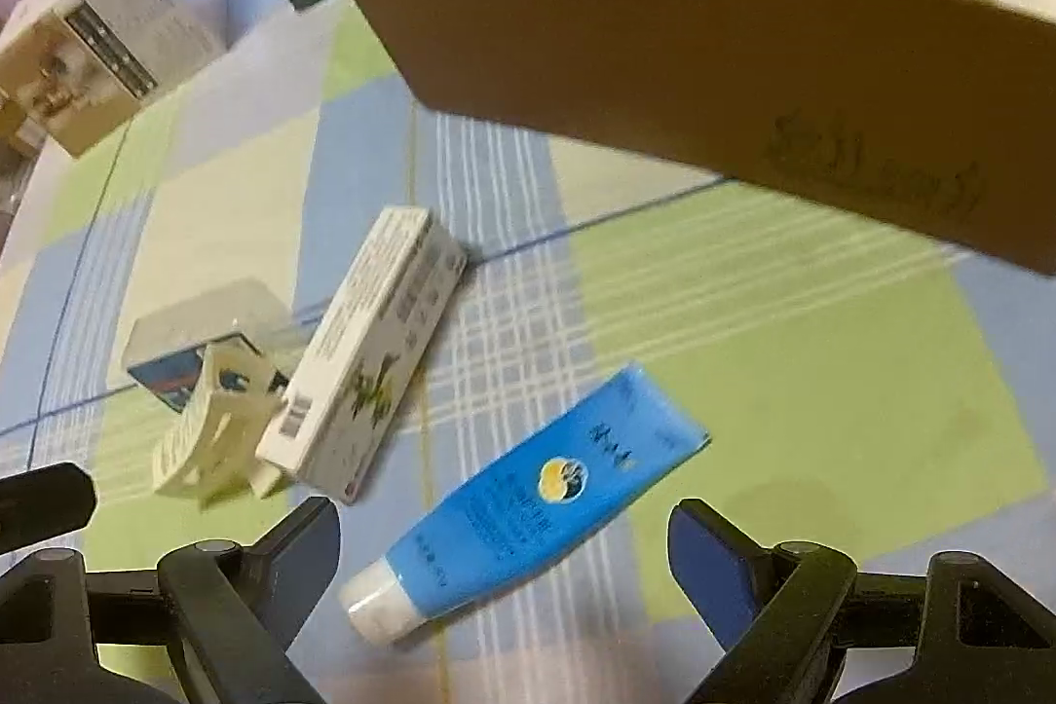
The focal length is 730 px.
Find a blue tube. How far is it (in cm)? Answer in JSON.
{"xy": [545, 502], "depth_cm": 25.7}
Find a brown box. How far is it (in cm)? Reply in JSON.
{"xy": [749, 84], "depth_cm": 24.8}
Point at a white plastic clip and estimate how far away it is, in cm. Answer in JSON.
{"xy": [213, 434], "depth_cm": 28.5}
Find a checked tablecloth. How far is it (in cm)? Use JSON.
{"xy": [798, 366], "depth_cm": 25.6}
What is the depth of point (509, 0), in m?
0.281
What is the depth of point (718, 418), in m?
0.259
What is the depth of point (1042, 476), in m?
0.197
